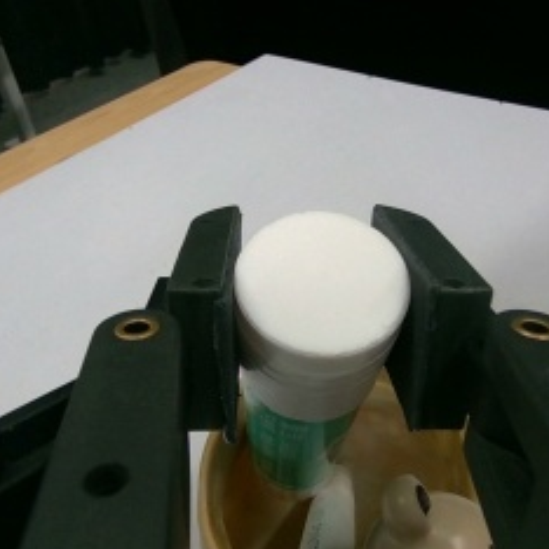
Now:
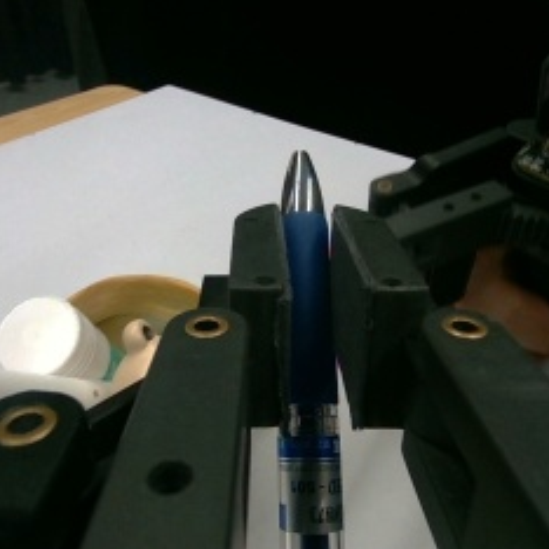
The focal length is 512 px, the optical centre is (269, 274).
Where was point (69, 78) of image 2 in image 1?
[144, 56]
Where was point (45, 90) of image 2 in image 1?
[124, 71]
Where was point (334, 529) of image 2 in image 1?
out of view
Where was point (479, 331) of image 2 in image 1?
on the gripper
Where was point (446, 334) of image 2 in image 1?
on the gripper
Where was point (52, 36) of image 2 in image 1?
[125, 15]
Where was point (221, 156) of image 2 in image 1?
[342, 133]
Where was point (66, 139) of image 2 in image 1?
[167, 129]
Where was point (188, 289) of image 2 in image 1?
hidden
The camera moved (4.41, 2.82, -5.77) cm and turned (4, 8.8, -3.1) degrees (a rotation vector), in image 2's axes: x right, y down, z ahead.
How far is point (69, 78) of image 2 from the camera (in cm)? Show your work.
In image 1: (144, 56)
Lens distortion: small
Corrected for the turn = (144, 56) rotated by (-4, -8.8, 3.1) degrees = (73, 79)
Parallax in x = 73 − 69 = 4 px, too small to triangulate
Depth ≈ 241.6 cm
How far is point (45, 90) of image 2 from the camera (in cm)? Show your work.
In image 1: (124, 71)
Lens distortion: small
Corrected for the turn = (124, 71) rotated by (-4, -8.8, 3.1) degrees = (51, 92)
Parallax in x = 51 − 45 = 6 px, too small to triangulate
Depth ≈ 225.5 cm
